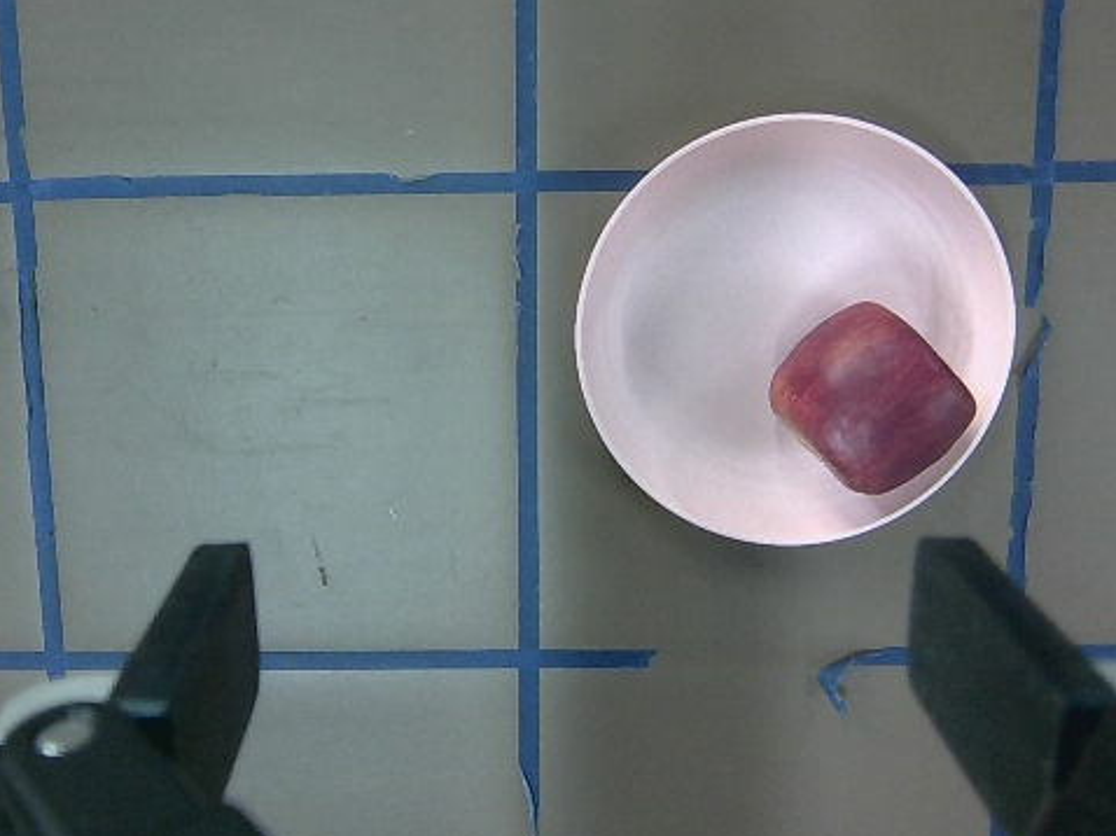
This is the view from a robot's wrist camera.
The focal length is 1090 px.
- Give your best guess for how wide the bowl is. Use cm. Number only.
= 19.6
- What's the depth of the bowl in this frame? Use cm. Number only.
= 50.7
